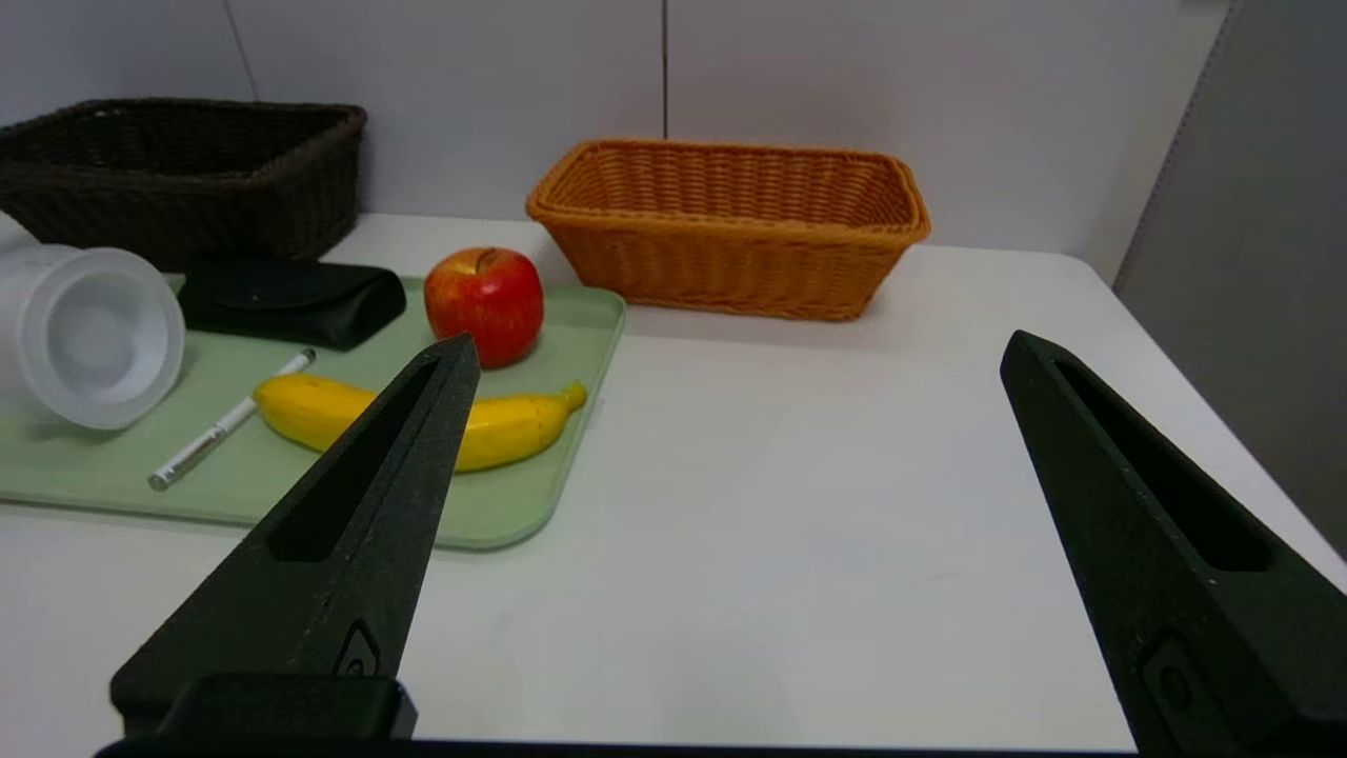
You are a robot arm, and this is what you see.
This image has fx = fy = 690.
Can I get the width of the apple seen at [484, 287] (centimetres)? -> around 7.5 centimeters
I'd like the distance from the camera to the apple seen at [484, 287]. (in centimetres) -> around 43.3 centimeters
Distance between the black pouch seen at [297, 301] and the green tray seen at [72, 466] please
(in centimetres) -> around 16.2 centimeters
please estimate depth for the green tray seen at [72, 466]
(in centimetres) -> around 38.9 centimeters
